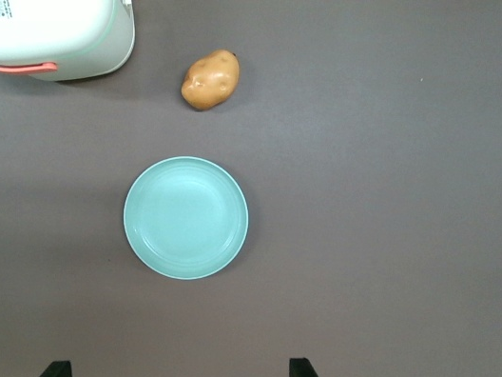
Query: Shifting the potato which way, right or left in the camera view, would widen the horizontal gap between it and the rice cooker?
Result: right
Query: A crop window is centered on the rice cooker. To re-center it on the potato, which way should it slide, right or left?
Result: right
